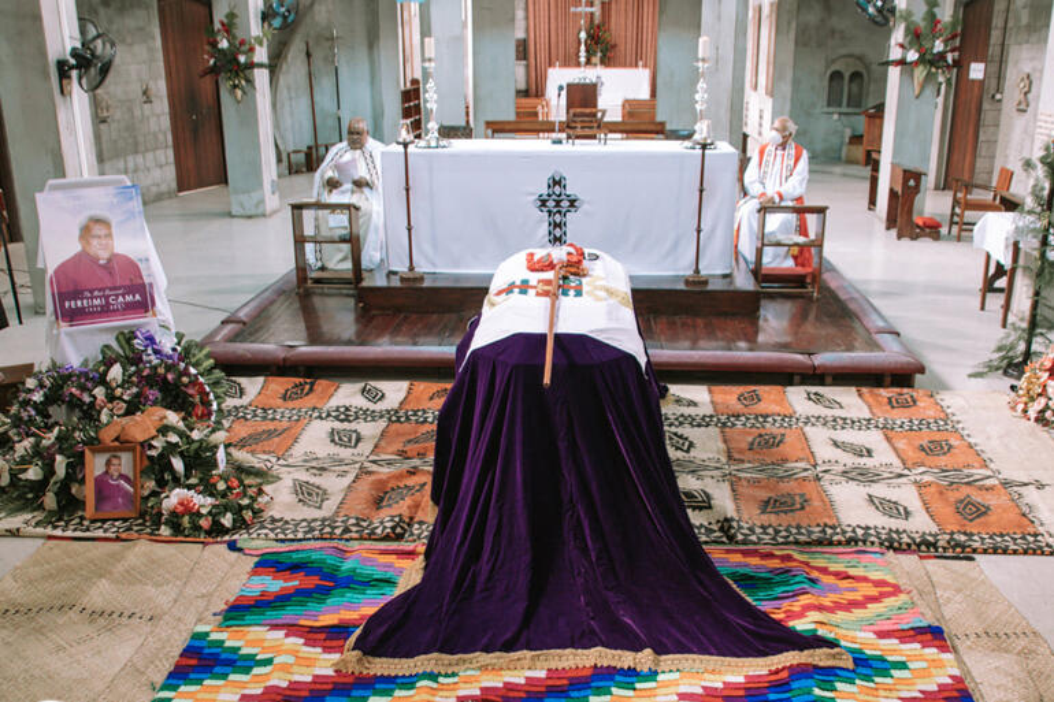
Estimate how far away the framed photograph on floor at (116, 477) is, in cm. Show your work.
Edges: (112, 444), (112, 519)
True size ~ 35.2 cm
Apparent size = 519 - 444 = 75 px
Focal length ~ 950 px
Distance = focal length * true size / apparent size = 950 * 35.2 / 75 = 445.9 cm
